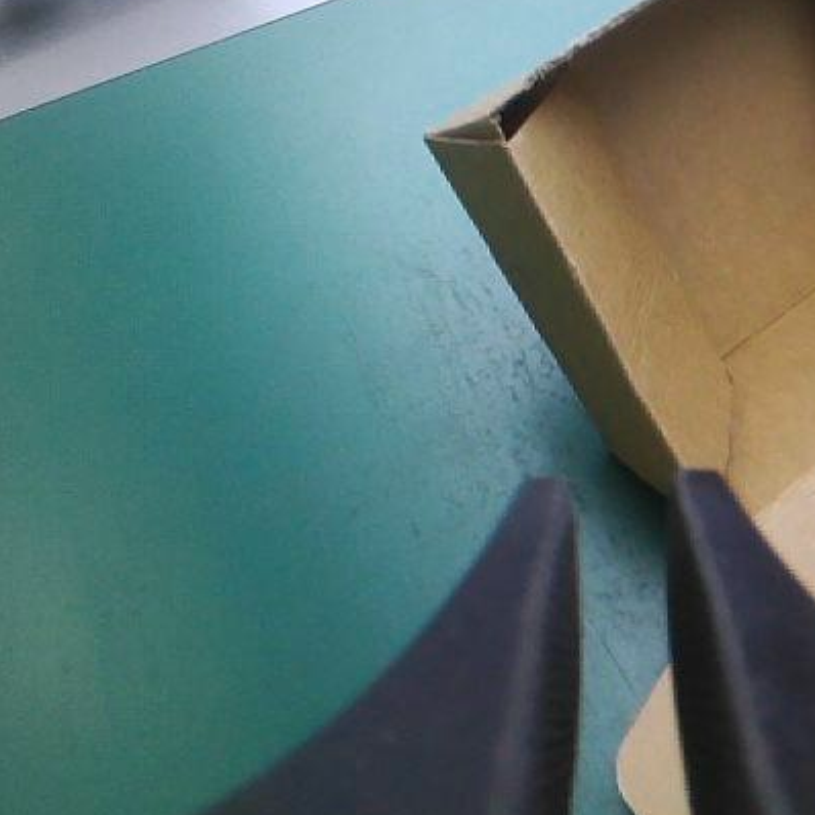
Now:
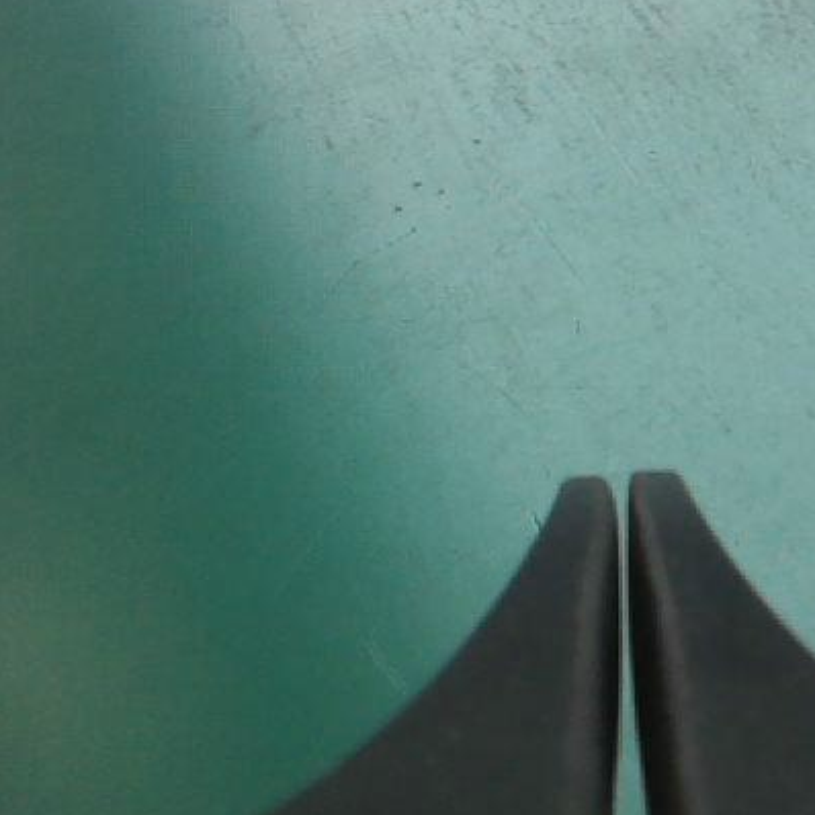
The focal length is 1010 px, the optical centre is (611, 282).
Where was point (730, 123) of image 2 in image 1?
hidden
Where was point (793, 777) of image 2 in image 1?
on the gripper
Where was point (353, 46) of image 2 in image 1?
[430, 419]
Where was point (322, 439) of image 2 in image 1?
out of view
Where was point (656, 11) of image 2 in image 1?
hidden
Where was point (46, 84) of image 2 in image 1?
[170, 457]
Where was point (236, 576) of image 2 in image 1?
out of view
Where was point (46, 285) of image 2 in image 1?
[199, 687]
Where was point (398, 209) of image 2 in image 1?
hidden
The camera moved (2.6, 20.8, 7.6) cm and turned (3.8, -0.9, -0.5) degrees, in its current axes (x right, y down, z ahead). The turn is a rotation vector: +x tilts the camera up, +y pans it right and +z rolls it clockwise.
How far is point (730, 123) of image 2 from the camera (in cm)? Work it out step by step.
In image 1: hidden, so can't triangulate
Depth ≈ 39.2 cm
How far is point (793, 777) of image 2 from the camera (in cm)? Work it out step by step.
In image 1: it moves with the camera, so can't triangulate
Depth ≈ 6.2 cm
